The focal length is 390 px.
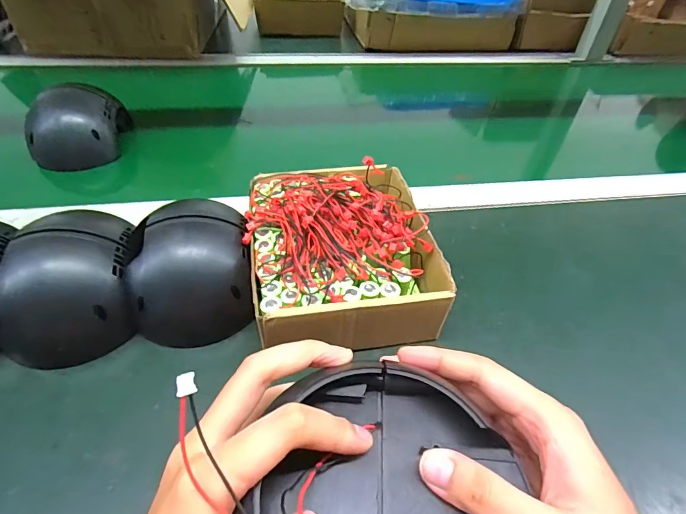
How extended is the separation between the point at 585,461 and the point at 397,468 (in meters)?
0.07

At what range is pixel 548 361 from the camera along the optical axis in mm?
302

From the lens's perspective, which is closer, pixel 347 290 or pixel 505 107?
pixel 347 290

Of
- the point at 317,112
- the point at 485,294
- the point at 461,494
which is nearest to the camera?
the point at 461,494

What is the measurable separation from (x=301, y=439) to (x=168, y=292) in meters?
0.18

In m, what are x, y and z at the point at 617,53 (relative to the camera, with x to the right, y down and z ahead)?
(0.558, -0.415, 0.800)

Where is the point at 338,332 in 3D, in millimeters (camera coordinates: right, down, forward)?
(-3, 51, 264)

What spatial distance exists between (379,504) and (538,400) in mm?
81

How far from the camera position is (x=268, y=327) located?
0.800 ft

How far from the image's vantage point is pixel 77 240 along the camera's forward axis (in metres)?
0.28

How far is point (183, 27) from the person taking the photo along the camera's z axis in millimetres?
664

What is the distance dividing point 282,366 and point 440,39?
78.8 centimetres

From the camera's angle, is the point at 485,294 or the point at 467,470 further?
the point at 485,294

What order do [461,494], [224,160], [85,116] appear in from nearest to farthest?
[461,494] < [85,116] < [224,160]

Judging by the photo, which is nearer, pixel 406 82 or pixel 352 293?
pixel 352 293

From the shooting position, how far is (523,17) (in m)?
0.77

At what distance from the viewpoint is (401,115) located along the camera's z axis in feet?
2.97

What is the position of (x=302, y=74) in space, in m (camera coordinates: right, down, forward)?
(-0.089, -0.406, 0.871)

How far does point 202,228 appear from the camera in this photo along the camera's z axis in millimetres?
292

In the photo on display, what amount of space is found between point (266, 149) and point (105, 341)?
2.007 ft

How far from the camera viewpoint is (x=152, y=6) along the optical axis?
64.2cm

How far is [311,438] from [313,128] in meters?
0.80

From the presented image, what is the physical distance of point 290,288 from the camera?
0.27 m
